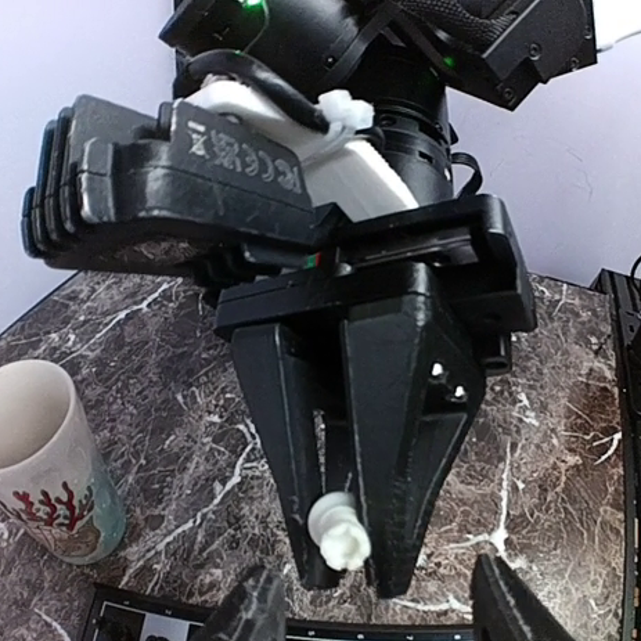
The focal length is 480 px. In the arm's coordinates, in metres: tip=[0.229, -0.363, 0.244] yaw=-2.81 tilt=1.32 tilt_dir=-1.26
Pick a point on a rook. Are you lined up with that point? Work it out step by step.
Rook: at (338, 530)
Going straight down, the gripper lands: below the picture
Offset right in the picture ≈ -0.009 m
Offset up in the picture ≈ 0.014 m
Picture right, in the arm's axes = (cos(yaw), sin(yaw)) = (cos(-2.81), sin(-2.81)) = (-0.946, -0.326)
Picture up, in the arm's axes = (-sin(yaw), cos(yaw)) = (0.326, -0.946)
Move = offset right × picture right + offset up × picture up = -0.009 × (-0.946, -0.326) + 0.014 × (0.326, -0.946) = (0.013, -0.010) m
Goal = tip + move = (0.229, -0.363) + (0.013, -0.010) = (0.242, -0.373) m
Distance to move = √(0.013² + (-0.010)²) = 0.016 m
Lined up (within 0.02 m)? 0.016 < 0.02, so yes
